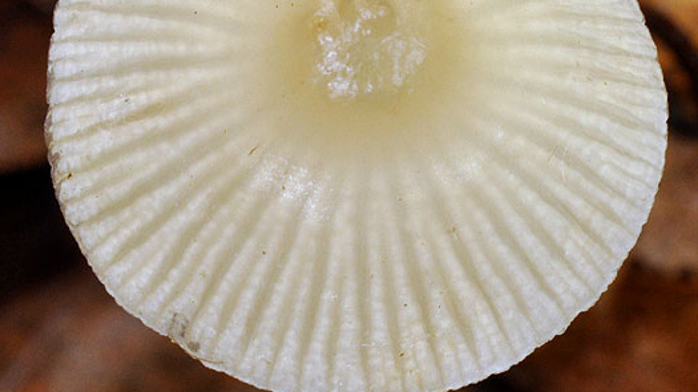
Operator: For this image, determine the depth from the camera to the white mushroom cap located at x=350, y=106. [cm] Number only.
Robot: 3.4
